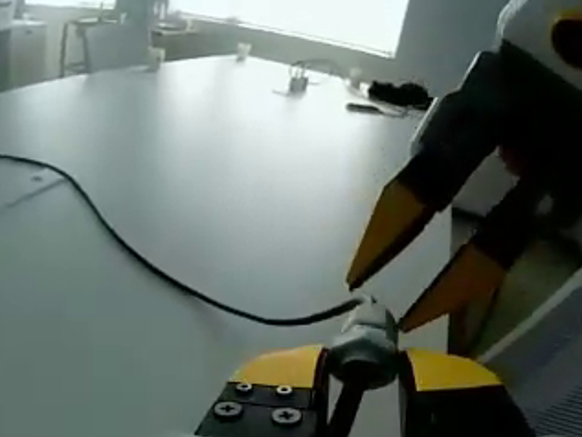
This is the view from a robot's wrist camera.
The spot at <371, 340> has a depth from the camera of 107 mm.
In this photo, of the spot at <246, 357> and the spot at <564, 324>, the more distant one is the spot at <246, 357>.
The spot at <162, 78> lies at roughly 1255 mm from the camera.
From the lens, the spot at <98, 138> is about 698 mm away.
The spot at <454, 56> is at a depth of 2078 mm.
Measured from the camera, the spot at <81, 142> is 669 mm away.
